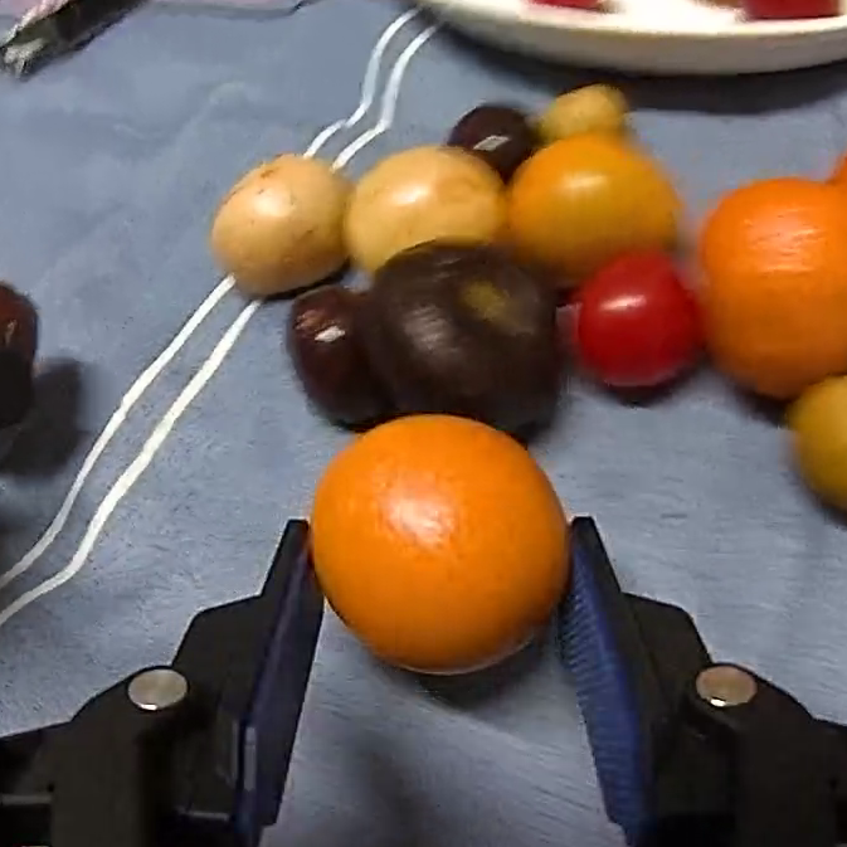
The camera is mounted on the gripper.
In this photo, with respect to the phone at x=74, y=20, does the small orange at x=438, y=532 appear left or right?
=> right
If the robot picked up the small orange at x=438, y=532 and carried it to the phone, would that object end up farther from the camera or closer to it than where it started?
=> farther
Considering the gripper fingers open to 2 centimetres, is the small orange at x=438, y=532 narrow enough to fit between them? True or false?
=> false
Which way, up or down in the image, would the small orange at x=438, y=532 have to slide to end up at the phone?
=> up
